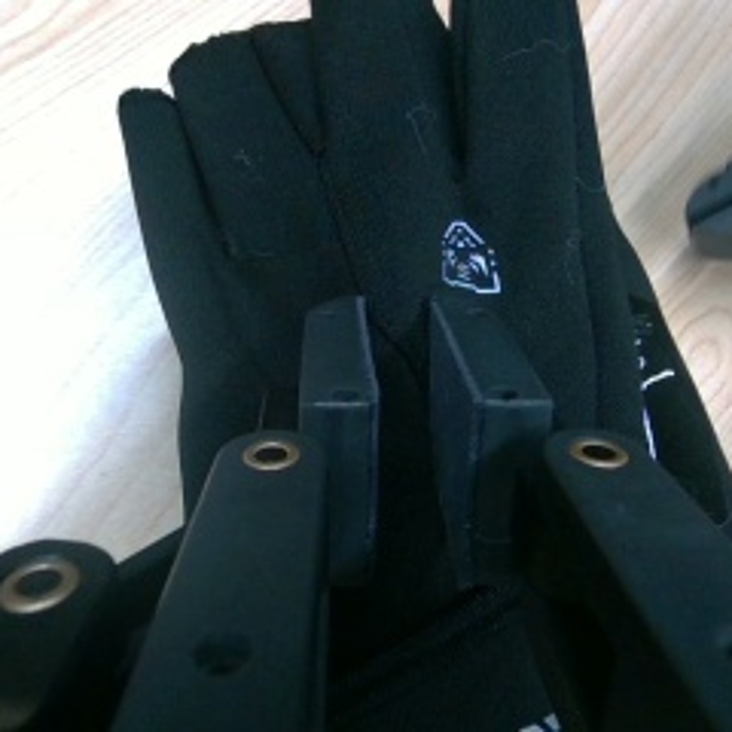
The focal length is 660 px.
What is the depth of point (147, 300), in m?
0.179
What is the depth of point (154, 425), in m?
0.167
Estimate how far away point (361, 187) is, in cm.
11.1
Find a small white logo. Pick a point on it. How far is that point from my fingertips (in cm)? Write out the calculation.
Where the fingertips would meet: at (410, 378), depth ≈ 11.2 cm
Small white logo: at (471, 266), depth ≈ 11.1 cm
Forward = object depth - fingertip depth = 11.1 - 11.2 = -0.1 cm
Right of the fingertips ≈ 1.0 cm
Down from the fingertips ≈ -1.9 cm
Distance = √(forward² + right² + down²) = √((-0.1)² + 1.0² + (-1.9)²) = 2.1 cm
